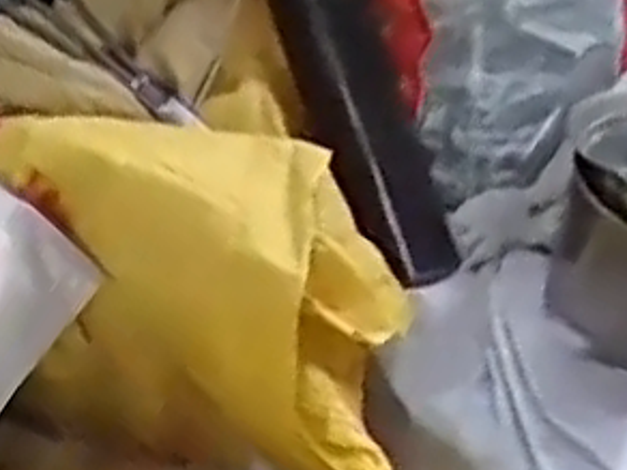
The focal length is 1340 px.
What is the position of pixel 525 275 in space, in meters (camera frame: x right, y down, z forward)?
(0.135, 0.026, 0.905)

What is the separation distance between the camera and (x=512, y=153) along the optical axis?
95.4 cm

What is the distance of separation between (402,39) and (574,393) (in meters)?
0.26

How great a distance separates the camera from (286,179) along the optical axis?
614 mm

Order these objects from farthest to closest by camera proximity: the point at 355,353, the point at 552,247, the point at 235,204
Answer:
the point at 552,247, the point at 355,353, the point at 235,204

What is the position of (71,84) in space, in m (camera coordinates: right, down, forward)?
(-0.135, -0.085, 0.742)

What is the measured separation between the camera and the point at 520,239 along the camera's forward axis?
3.129ft

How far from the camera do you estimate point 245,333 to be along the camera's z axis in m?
0.63

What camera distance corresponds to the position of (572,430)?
2.615 feet

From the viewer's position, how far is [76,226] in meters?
0.65

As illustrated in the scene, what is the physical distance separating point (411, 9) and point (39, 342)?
1.304ft

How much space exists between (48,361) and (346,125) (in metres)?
0.27

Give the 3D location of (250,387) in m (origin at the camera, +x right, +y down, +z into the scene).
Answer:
(-0.031, 0.073, 0.647)

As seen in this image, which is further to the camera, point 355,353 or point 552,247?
point 552,247

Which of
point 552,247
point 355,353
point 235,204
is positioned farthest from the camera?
point 552,247

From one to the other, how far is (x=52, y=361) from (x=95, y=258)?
11.3cm

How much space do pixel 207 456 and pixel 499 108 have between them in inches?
12.59

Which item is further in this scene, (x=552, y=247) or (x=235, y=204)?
(x=552, y=247)

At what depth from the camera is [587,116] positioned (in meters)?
0.91

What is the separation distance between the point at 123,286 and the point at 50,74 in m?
0.15

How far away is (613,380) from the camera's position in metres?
0.85

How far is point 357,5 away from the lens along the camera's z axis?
0.90 metres
